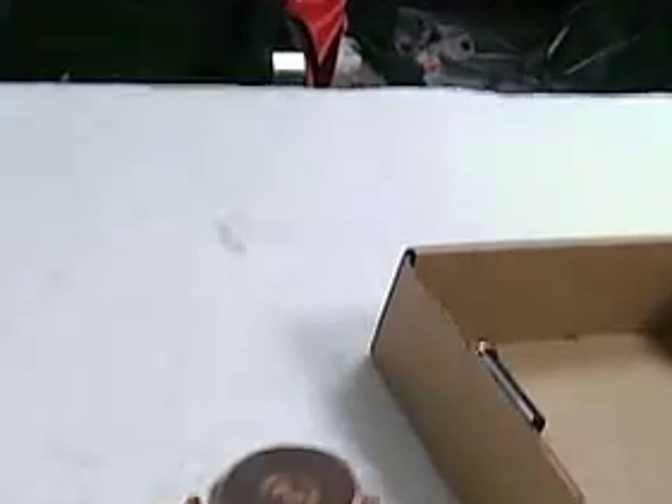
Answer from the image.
| depth to pixel (551, 3) (millimetres) | 2474 |
| depth to pixel (10, 423) (millimetres) | 333 |
| depth to pixel (599, 51) (millimetres) | 2197 |
| depth to pixel (115, 96) (millimetres) | 517 |
| depth to pixel (75, 443) (millimetres) | 332 |
| depth to pixel (472, 376) (millimetres) | 345 |
